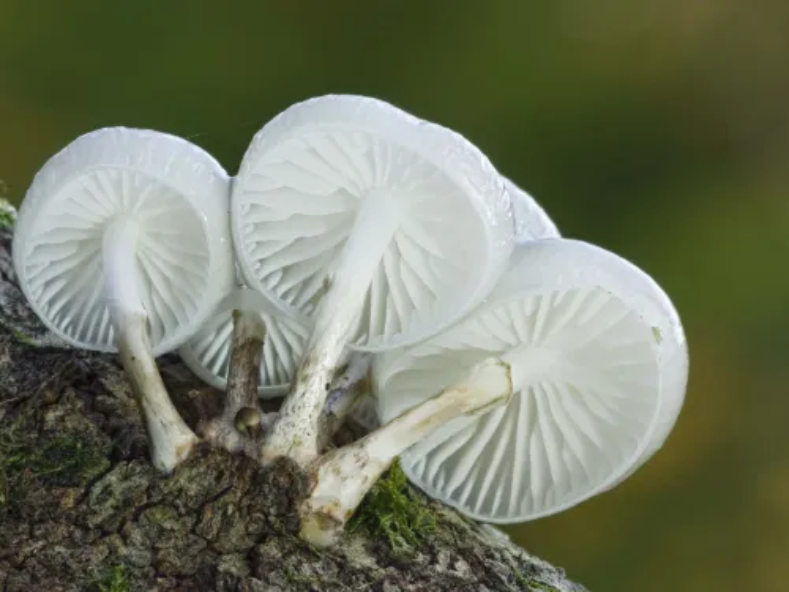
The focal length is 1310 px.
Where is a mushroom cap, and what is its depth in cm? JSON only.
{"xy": [559, 384], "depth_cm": 20.2}
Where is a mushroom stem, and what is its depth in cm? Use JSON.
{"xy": [333, 333], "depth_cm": 18.6}
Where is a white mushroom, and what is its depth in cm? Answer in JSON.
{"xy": [365, 236], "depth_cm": 18.6}
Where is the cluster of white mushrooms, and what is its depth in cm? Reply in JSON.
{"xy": [360, 310], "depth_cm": 18.8}
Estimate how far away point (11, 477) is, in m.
0.174
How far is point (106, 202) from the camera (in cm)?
19.2
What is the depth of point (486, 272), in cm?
17.9
